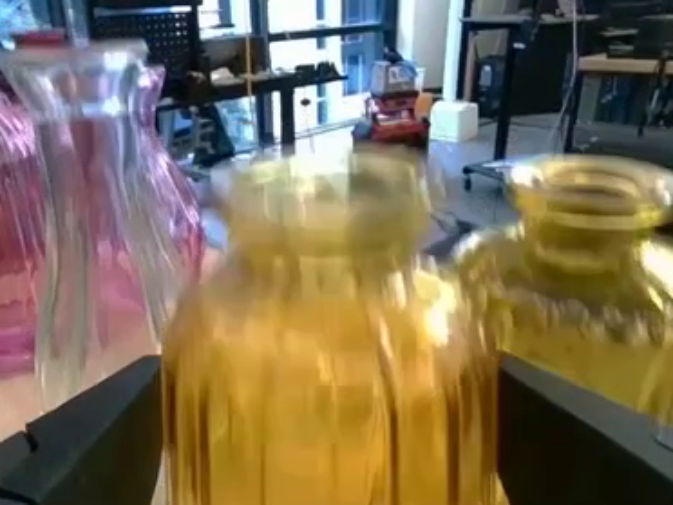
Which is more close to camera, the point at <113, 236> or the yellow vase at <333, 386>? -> yellow vase at <333, 386>
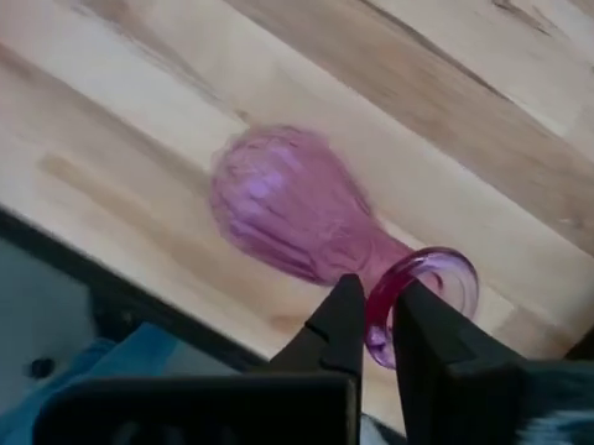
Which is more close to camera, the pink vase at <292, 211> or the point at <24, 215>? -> pink vase at <292, 211>
